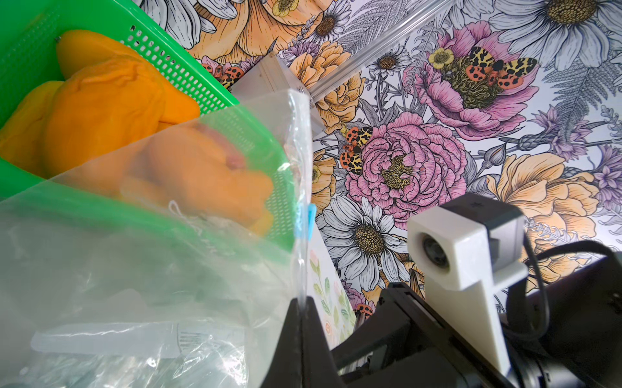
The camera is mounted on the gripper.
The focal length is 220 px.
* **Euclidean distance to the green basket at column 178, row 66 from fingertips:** 14 inches
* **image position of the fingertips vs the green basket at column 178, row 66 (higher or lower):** lower
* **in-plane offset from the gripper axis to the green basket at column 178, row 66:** left 7 inches, up 4 inches
